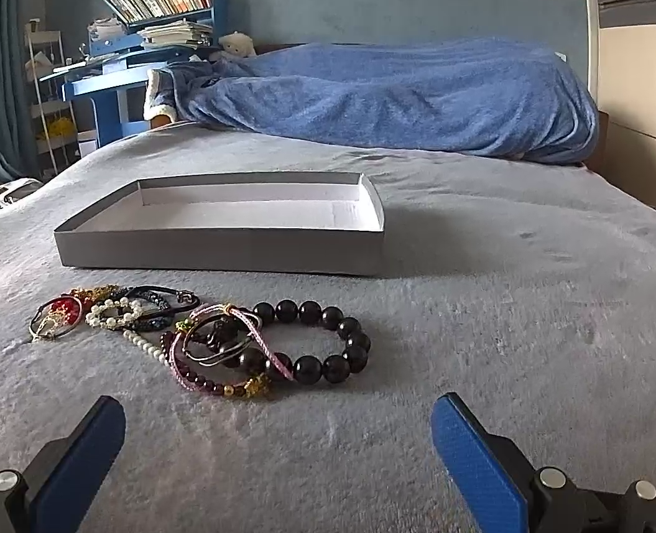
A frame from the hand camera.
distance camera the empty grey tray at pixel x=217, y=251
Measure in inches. 11.4 in
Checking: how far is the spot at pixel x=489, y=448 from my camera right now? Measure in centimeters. 8.1 cm
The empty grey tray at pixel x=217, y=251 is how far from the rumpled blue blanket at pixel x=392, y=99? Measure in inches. 35.2 in
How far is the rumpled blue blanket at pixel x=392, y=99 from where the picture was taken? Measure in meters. 1.005 m
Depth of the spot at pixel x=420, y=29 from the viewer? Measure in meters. 1.567 m
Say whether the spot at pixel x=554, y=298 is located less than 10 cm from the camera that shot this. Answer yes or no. No
